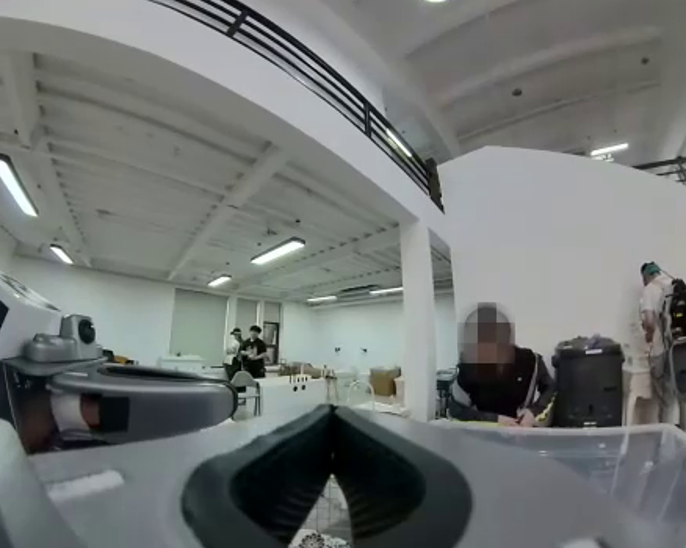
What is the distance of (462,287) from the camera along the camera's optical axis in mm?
2732

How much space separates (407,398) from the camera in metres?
1.98

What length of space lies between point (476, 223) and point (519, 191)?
653mm

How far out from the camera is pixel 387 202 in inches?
81.63

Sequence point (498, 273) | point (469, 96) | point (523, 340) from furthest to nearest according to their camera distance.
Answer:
point (469, 96)
point (498, 273)
point (523, 340)

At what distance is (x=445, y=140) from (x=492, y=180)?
7.962ft

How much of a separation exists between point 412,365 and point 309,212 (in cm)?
197.5

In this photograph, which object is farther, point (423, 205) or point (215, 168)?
point (423, 205)

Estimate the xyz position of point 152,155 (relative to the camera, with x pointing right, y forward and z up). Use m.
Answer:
(-1.579, 1.543, 1.025)

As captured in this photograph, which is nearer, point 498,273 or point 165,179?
point 165,179

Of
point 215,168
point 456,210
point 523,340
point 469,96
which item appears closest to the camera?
point 215,168

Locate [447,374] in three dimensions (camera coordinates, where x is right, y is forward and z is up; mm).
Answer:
(1638, 3325, -1554)

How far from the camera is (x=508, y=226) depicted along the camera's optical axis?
8.143 ft

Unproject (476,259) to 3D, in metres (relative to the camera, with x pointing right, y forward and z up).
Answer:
(1.630, 2.677, 0.195)

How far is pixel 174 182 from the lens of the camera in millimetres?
1909

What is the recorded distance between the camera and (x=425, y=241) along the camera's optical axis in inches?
92.33

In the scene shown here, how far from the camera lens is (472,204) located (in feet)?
9.33

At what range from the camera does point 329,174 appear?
1728 millimetres

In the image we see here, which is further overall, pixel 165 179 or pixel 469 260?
pixel 469 260

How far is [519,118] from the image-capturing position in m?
4.49

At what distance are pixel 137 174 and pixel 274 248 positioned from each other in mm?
1728

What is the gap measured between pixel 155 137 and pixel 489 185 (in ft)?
11.66

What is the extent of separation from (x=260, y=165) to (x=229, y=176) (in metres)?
0.46
